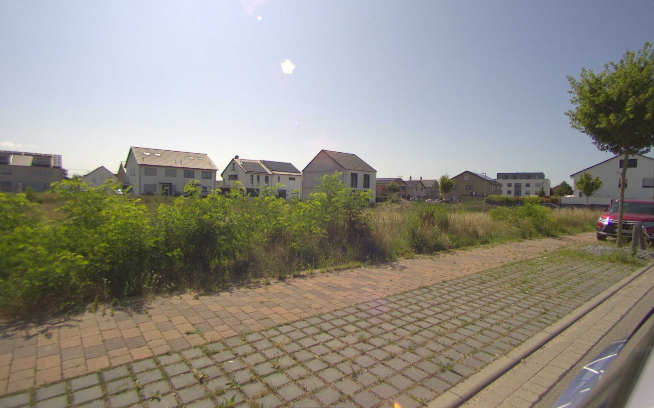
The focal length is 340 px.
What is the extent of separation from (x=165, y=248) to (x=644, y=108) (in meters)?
12.1

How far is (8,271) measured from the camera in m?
4.23

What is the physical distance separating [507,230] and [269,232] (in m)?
9.66

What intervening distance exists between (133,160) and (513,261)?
6844 centimetres

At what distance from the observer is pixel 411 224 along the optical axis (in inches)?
352

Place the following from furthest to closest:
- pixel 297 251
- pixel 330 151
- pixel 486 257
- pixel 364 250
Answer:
pixel 330 151, pixel 486 257, pixel 364 250, pixel 297 251

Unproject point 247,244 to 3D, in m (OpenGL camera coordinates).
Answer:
(-1.40, -0.81, -6.30)

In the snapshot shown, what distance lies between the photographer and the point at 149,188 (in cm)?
6045

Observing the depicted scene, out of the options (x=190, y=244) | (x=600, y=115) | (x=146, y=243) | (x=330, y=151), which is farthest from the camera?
(x=330, y=151)

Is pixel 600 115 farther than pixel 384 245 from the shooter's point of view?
Yes

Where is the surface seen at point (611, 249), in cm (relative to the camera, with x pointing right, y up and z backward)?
(842, -139, -984)

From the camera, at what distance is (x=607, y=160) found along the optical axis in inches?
2030

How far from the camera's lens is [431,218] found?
32.9 ft

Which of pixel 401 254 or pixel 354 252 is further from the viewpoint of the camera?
pixel 401 254

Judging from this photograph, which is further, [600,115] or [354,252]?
[600,115]

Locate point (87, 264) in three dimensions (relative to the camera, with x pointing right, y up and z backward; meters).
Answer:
(-3.42, -0.90, -4.91)

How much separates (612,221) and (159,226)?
1525cm

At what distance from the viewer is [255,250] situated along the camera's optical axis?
22.7ft

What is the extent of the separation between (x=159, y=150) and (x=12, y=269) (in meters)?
69.5

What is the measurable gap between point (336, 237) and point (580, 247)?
825cm

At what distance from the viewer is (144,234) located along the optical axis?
5.34m

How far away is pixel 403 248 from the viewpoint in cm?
810

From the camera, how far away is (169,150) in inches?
2671
